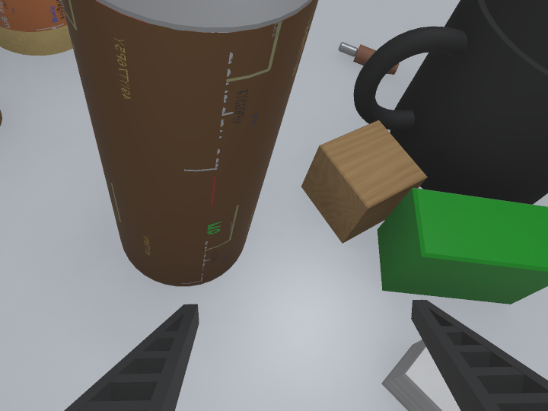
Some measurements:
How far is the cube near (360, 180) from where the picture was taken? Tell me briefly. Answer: About 0.186m from the camera.
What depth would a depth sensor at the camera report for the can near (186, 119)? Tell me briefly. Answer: The depth is 0.095m.
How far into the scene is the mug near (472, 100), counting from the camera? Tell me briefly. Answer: Around 0.188m.
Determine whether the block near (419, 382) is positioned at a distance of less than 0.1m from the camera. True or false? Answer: false
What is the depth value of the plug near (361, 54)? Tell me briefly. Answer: Somewhere near 0.265m.
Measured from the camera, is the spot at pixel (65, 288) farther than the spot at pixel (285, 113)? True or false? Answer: false
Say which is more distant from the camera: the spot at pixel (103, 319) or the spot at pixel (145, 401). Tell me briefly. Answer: The spot at pixel (103, 319) is farther.
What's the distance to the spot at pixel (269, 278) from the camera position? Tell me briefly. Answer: Estimated at 0.195m.
